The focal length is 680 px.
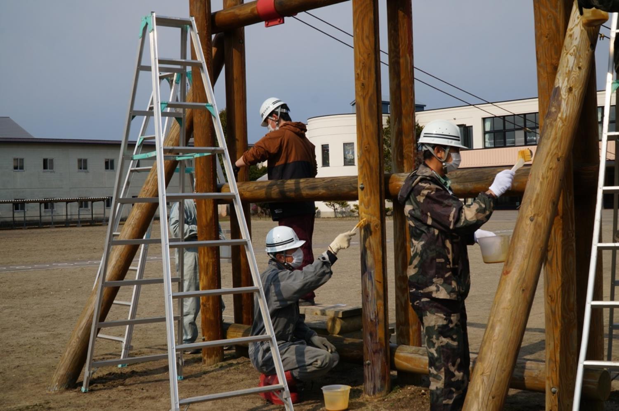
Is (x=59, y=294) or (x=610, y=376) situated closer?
(x=610, y=376)

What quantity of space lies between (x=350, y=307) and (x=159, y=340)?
9.52 feet

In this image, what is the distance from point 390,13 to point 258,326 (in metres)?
2.98

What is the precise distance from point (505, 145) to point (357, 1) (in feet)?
137

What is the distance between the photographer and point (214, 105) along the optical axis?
5742 mm

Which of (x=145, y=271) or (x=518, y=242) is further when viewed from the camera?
(x=145, y=271)

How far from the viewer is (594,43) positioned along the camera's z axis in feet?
13.7

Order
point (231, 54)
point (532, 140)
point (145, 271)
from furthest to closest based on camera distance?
point (532, 140), point (145, 271), point (231, 54)

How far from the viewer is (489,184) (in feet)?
16.8

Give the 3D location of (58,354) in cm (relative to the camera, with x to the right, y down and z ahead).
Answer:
(-292, 173, 788)

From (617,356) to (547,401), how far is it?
2.30 m

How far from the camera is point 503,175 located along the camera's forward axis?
434cm

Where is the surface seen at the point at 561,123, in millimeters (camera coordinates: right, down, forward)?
(1510, -493, 4066)

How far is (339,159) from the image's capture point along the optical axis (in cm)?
4947

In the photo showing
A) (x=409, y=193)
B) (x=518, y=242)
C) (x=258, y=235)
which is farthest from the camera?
(x=258, y=235)

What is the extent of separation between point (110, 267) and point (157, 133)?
91.0 inches

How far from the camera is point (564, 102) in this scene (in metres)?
4.08

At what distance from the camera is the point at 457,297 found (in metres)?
4.48

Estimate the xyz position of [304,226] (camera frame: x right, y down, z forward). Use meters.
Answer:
(-0.05, 0.22, 6.96)

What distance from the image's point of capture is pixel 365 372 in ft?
18.7

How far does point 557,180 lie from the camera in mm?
3986

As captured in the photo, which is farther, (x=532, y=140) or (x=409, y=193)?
(x=532, y=140)

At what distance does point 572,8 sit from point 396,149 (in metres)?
2.05
